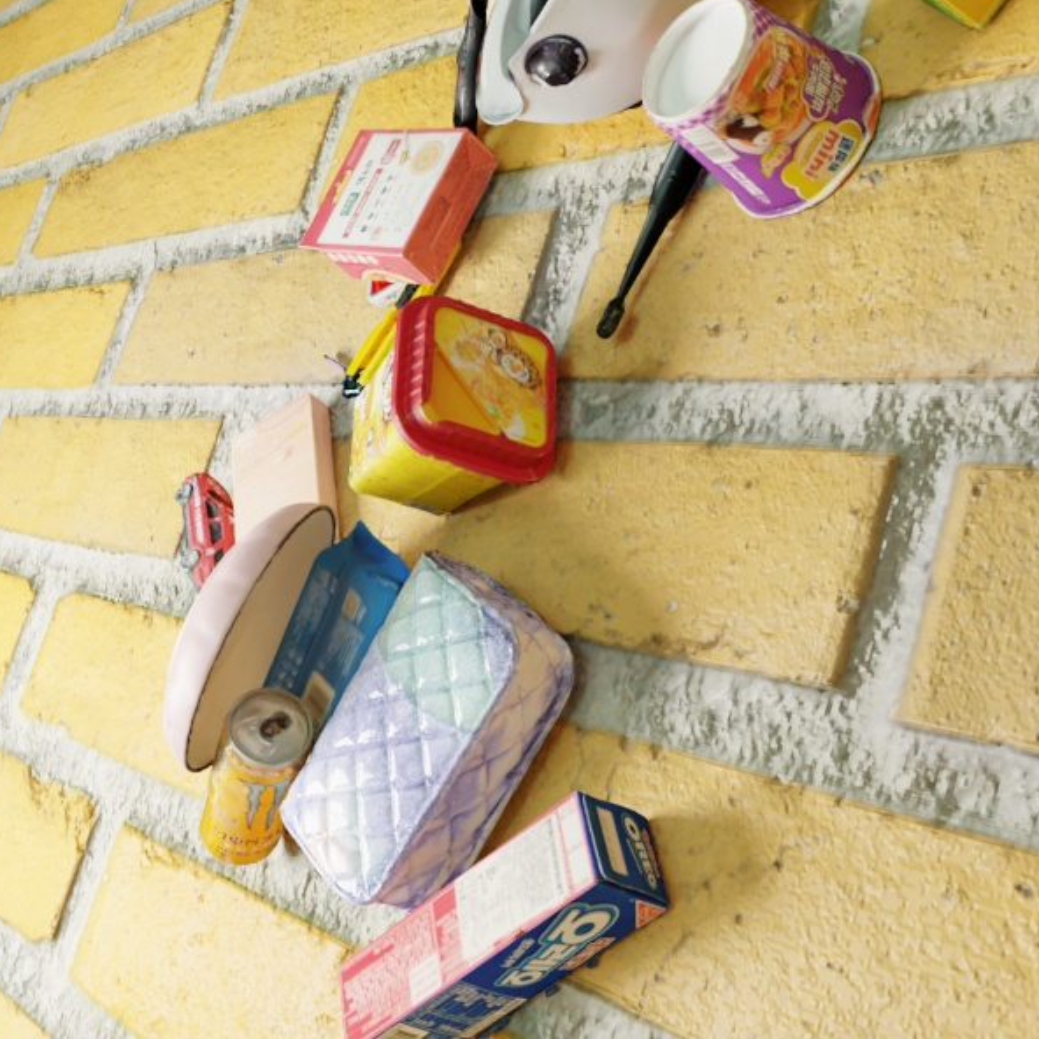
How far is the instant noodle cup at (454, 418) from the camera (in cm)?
104.7
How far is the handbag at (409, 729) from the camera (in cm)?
95.4
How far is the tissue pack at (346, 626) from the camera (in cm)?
105.5
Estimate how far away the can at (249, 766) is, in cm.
104.7
